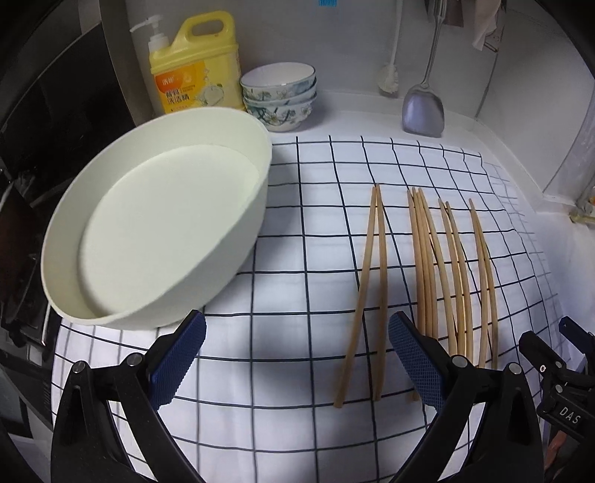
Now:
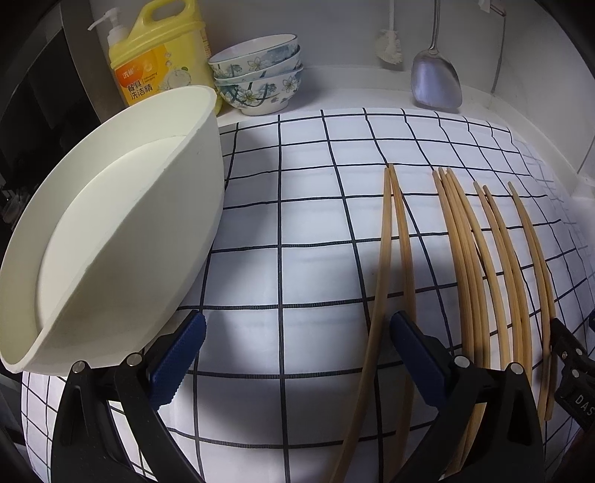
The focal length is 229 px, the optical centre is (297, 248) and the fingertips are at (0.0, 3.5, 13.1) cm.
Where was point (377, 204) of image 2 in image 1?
[366, 212]
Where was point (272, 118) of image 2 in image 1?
[291, 138]
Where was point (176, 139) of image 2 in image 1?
[214, 148]
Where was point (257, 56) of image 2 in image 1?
[285, 88]
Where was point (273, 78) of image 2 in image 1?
[294, 106]
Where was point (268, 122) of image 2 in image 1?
[288, 142]
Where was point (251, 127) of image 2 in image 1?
[275, 145]
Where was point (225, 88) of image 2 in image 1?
[254, 108]
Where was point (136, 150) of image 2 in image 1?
[174, 151]
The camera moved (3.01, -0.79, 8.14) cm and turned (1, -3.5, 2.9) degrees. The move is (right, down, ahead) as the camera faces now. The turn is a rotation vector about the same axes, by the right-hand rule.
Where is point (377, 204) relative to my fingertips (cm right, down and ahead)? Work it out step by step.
Same point in image 1: (366, 212)
Lens distortion: small
Corrected for the turn = (366, 212) rotated by (-1, 3.5, -2.9) degrees = (379, 212)
Shift in y = 212 − 204 = 8 px, too small to triangulate
Depth by eye ≈ 15.7 cm
Right of the camera ≈ 5.8 cm
Down from the camera ≈ -3.2 cm
Offset = (right, down, depth) − fingertips = (5.8, -3.2, 15.7) − (0.0, 3.5, 13.1) = (5.8, -6.7, 2.6) cm
Between the fingers? no
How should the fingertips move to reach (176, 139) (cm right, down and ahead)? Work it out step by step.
Same point in image 1: (214, 148)
Lens distortion: too large to triangulate
Depth by eye ≈ 20.4 cm
Right of the camera ≈ -13.3 cm
Down from the camera ≈ -12.0 cm
Offset = (right, down, depth) − fingertips = (-13.3, -12.0, 20.4) − (0.0, 3.5, 13.1) = (-13.3, -15.5, 7.3) cm
Between the fingers? no
